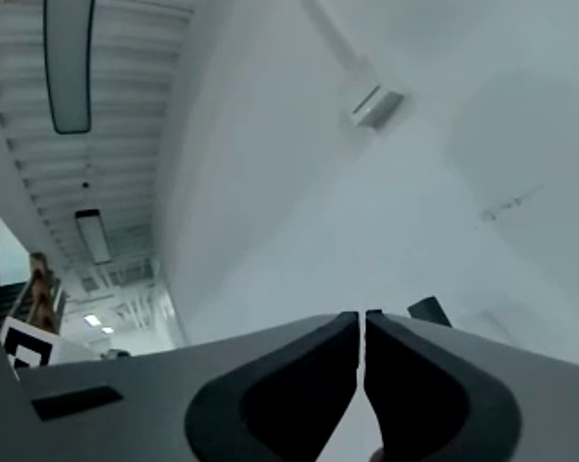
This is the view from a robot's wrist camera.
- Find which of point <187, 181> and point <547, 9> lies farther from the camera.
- The more distant is point <187, 181>.
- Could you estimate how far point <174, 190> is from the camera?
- 1.78 m.
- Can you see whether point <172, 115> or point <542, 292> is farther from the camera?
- Point <172, 115> is further away.
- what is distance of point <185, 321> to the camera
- 2.44 m or so.
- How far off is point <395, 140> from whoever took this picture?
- Close to 0.40 m.
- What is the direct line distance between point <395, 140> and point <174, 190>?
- Best guess: 1.67 m.
